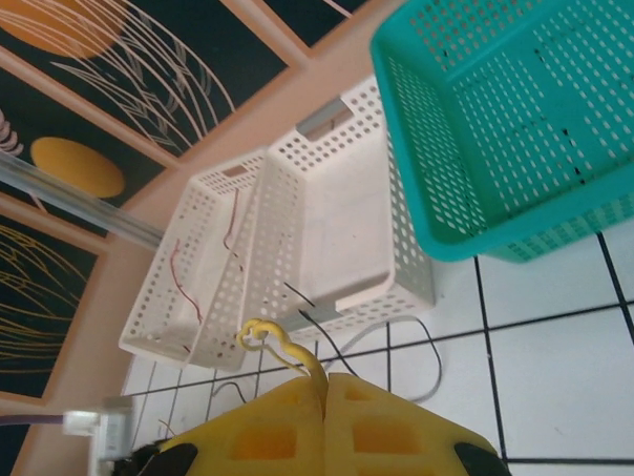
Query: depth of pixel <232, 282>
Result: It's 555 millimeters away.
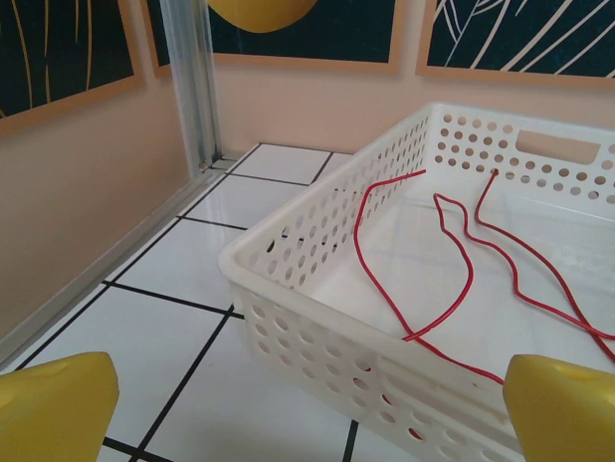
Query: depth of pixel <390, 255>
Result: It's 323 millimeters away.
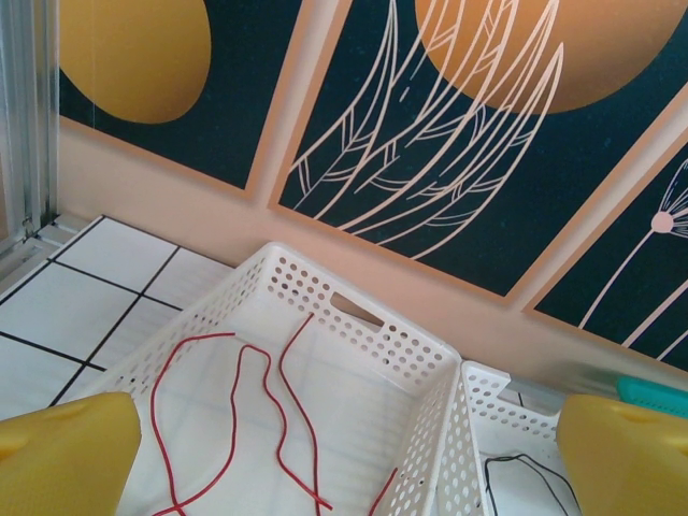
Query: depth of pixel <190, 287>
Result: It's 501 millimeters away.
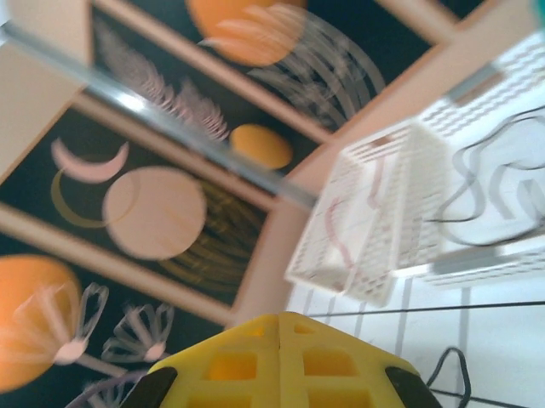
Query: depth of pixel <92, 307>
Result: It's 746 millimeters away.
